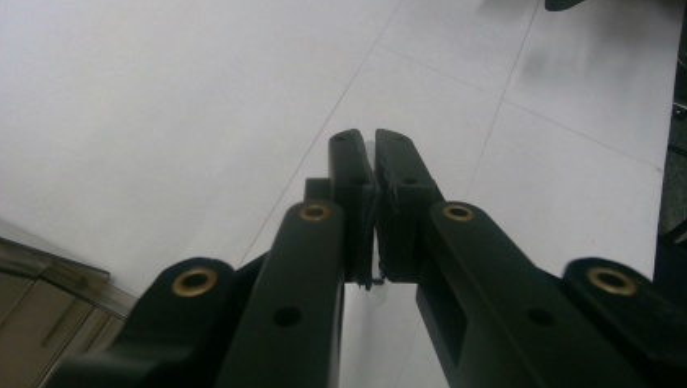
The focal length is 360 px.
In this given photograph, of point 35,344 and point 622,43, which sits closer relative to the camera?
point 35,344

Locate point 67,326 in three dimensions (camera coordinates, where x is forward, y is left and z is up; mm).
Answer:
(154, 121, -58)

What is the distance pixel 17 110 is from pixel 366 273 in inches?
8.91

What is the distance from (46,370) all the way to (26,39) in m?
0.194

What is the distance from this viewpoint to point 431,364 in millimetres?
167

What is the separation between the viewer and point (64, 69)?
0.209m

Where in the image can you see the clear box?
[48, 284]

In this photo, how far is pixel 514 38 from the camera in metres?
0.253

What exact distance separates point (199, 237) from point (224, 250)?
15mm

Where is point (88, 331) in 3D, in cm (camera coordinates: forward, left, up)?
(15.6, 11.3, -6.1)

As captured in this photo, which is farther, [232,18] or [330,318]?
[232,18]

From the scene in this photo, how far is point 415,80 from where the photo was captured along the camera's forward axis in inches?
9.04

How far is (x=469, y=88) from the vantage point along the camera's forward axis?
0.760 ft

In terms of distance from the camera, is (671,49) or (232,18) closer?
(232,18)

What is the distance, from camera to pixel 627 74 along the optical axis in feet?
0.819

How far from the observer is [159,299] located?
5.8cm

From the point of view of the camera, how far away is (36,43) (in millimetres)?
214

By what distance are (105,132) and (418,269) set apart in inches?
7.63
